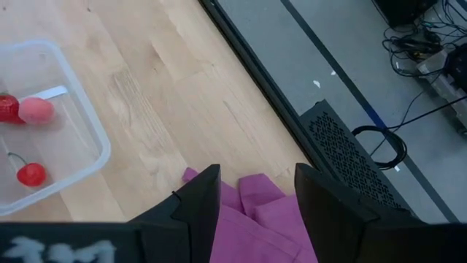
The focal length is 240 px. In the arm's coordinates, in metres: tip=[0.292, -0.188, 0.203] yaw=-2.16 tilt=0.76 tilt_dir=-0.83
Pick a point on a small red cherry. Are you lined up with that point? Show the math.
Small red cherry: pixel (31, 174)
Going straight down, the gripper lands at: (205, 207)
Gap right in the image ≈ -0.189 m
Gap up in the image ≈ 0.027 m
Image right, in the arm's axes = (cos(yaw), sin(yaw)) = (cos(-2.16), sin(-2.16)) = (-0.556, -0.831)
Image up, in the arm's axes = (-sin(yaw), cos(yaw)) = (0.831, -0.556)
Move = gap right * image right + gap up * image up = -0.189 * (-0.556, -0.831) + 0.027 * (0.831, -0.556) = (0.128, 0.142) m
New position = tip + move = (0.292, -0.188) + (0.128, 0.142) = (0.420, -0.046) m
Length of the move = sqrt(0.128^2 + 0.142^2) = 0.191 m
Lined up (within 0.02 m)? 0.191 >= 0.02, so no
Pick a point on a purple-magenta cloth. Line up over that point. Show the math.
Purple-magenta cloth: pixel (261, 236)
Going straight down, the gripper lands at: (205, 207)
Gap right in the image ≈ 0.062 m
Gap up in the image ≈ -0.034 m
Image right, in the arm's axes = (cos(yaw), sin(yaw)) = (cos(-2.16), sin(-2.16)) = (-0.556, -0.831)
Image up, in the arm's axes = (-sin(yaw), cos(yaw)) = (0.831, -0.556)
Move = gap right * image right + gap up * image up = 0.062 * (-0.556, -0.831) + (-0.034) * (0.831, -0.556) = (-0.063, -0.033) m
New position = tip + move = (0.292, -0.188) + (-0.063, -0.033) = (0.229, -0.221) m
Length of the move = sqrt((-0.063)^2 + (-0.033)^2) = 0.071 m
Lined up before moving (within 0.02 m)? 0.071 >= 0.02, so no
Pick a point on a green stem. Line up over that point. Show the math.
Green stem: pixel (10, 153)
Going straight down, the gripper lands at: (205, 207)
Gap right in the image ≈ -0.225 m
Gap up in the image ≈ 0.053 m
Image right, in the arm's axes = (cos(yaw), sin(yaw)) = (cos(-2.16), sin(-2.16)) = (-0.556, -0.831)
Image up, in the arm's axes = (-sin(yaw), cos(yaw)) = (0.831, -0.556)
Move = gap right * image right + gap up * image up = -0.225 * (-0.556, -0.831) + 0.053 * (0.831, -0.556) = (0.169, 0.158) m
New position = tip + move = (0.292, -0.188) + (0.169, 0.158) = (0.461, -0.030) m
Length of the move = sqrt(0.169^2 + 0.158^2) = 0.231 m
Lined up before moving (within 0.02 m)? 0.231 >= 0.02, so no
